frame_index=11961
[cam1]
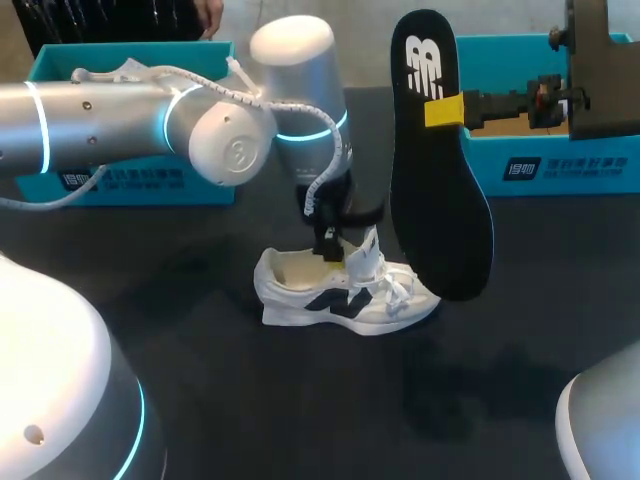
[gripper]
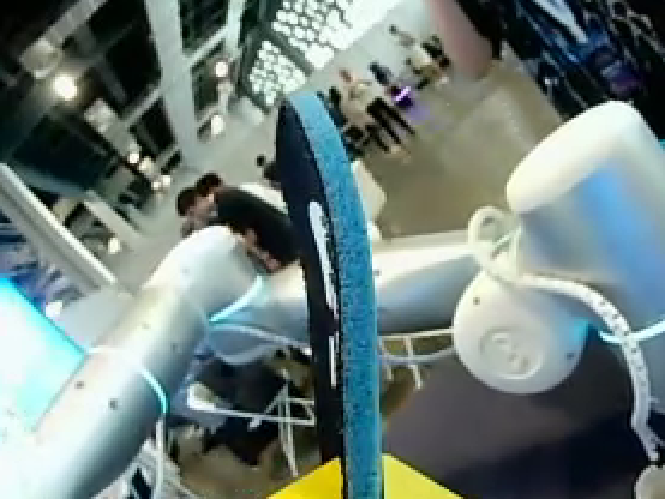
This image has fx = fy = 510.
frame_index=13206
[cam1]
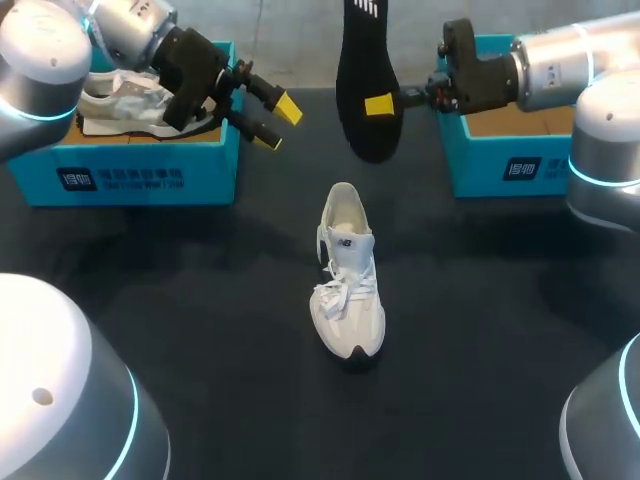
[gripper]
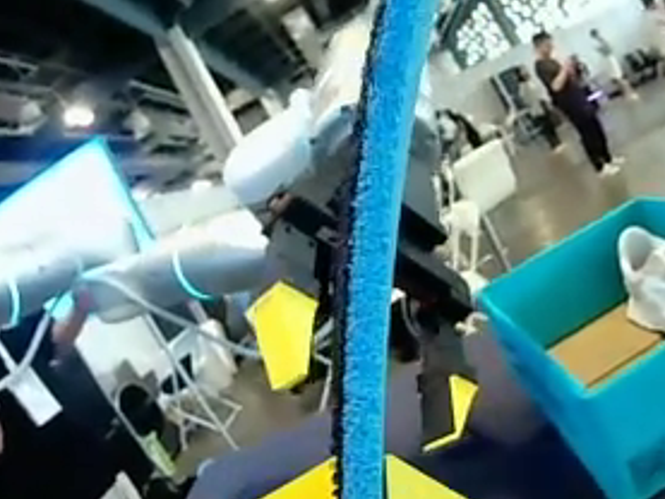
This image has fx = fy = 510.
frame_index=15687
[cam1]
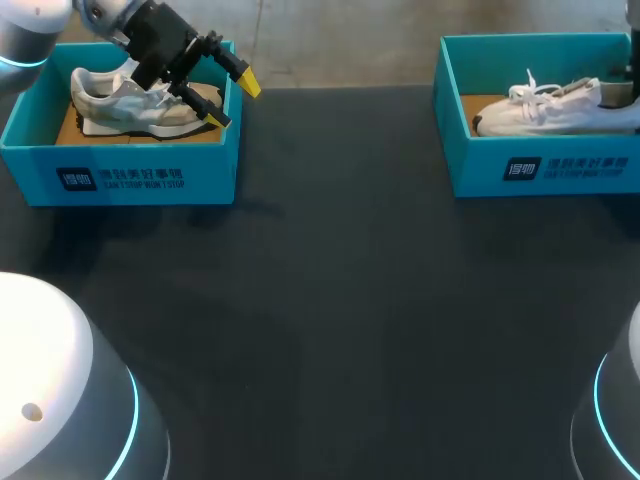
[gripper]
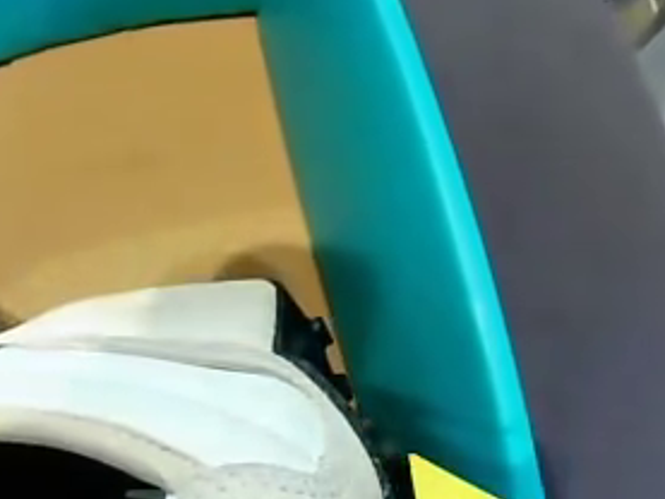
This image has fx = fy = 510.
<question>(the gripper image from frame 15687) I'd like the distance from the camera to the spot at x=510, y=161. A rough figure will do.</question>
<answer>Looks like 1 foot.</answer>
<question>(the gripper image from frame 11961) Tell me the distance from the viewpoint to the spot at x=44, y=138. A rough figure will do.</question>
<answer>22 feet or so.</answer>
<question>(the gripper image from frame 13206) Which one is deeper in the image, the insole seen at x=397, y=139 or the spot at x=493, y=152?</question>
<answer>The spot at x=493, y=152 is farther.</answer>
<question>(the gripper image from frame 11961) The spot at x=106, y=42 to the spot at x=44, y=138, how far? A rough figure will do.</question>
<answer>About 6 feet.</answer>
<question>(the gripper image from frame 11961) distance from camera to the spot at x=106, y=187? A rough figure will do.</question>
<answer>About 24 feet.</answer>
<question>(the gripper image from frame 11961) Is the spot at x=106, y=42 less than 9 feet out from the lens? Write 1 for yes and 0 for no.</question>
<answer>0</answer>
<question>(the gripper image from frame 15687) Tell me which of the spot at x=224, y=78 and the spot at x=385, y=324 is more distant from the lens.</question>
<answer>Looks like the spot at x=224, y=78.</answer>
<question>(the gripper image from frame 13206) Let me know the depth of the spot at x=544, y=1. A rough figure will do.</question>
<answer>It's 21 feet away.</answer>
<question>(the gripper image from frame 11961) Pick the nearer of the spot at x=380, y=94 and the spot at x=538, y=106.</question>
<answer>The spot at x=538, y=106.</answer>
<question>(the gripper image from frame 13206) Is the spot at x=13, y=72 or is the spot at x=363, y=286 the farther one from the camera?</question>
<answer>It's the spot at x=13, y=72.</answer>
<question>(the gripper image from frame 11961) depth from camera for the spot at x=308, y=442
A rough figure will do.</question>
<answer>I'd estimate 10 feet.</answer>
